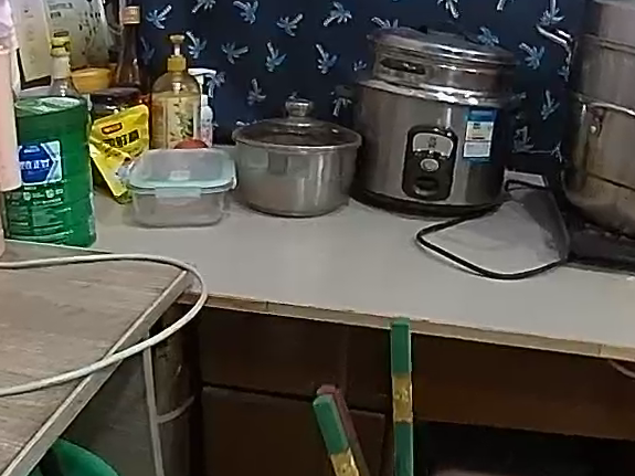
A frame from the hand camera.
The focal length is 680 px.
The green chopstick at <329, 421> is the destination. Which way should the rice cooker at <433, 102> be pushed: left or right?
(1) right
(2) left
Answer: (2)
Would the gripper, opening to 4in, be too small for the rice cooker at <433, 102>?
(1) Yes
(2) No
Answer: (1)
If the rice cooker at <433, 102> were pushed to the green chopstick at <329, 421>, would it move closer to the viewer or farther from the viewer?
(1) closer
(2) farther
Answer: (1)
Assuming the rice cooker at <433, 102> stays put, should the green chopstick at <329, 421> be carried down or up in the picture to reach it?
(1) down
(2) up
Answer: (2)
